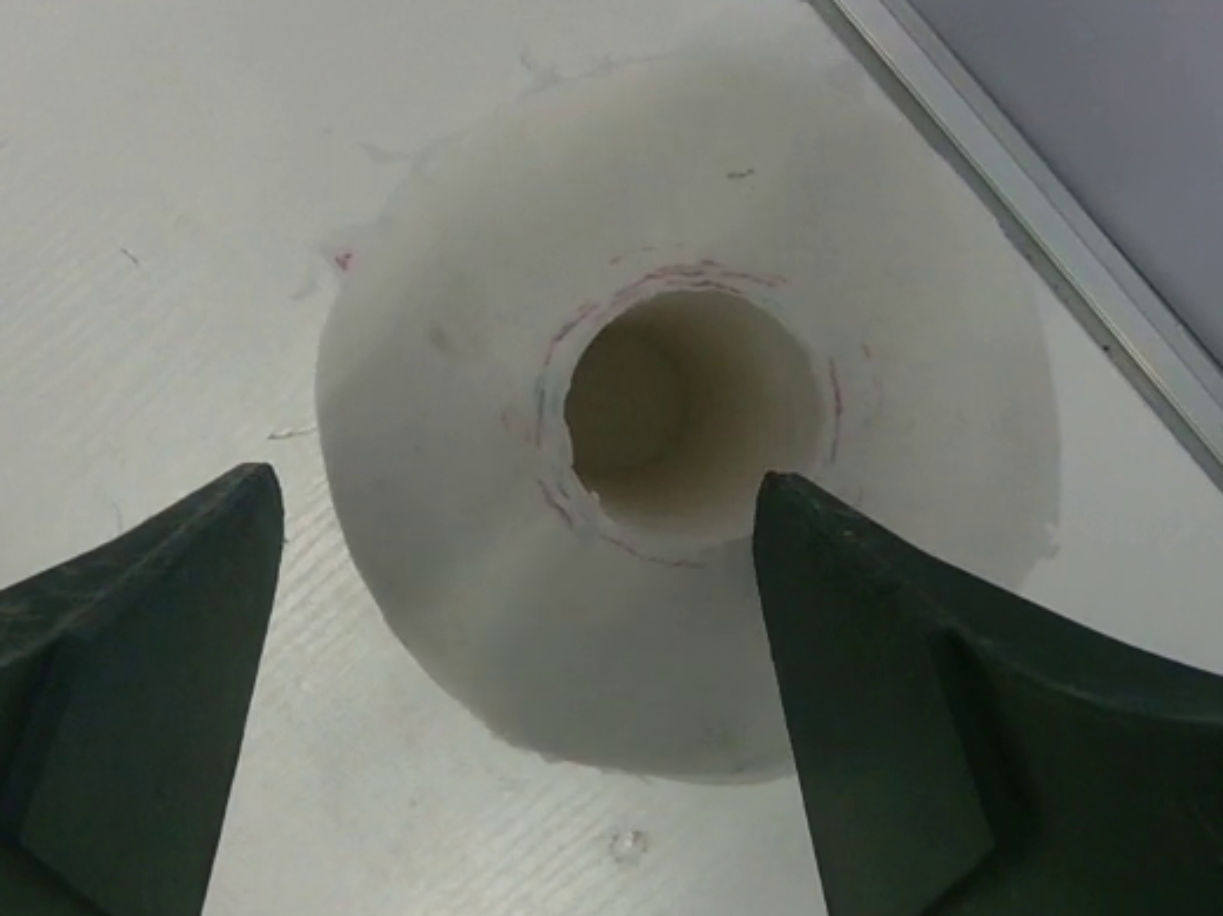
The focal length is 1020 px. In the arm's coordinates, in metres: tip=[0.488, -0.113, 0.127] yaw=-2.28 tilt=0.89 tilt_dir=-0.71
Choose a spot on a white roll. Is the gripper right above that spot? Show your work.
White roll: at (691, 292)
Spot straight below the gripper: (514, 482)
Offset right in the image ≈ 0.027 m
Offset up in the image ≈ 0.028 m
Image right, in the arm's axes = (cos(yaw), sin(yaw)) = (cos(-2.28), sin(-2.28)) = (-0.651, -0.759)
Image up, in the arm's axes = (-sin(yaw), cos(yaw)) = (0.759, -0.651)
Move = offset right * image right + offset up * image up = 0.027 * (-0.651, -0.759) + 0.028 * (0.759, -0.651) = (0.004, -0.039) m
New position = tip + move = (0.488, -0.113) + (0.004, -0.039) = (0.492, -0.152) m
Length of the move = sqrt(0.004^2 + (-0.039)^2) = 0.039 m
Lined up (within 0.02 m)? 0.039 >= 0.02, so no
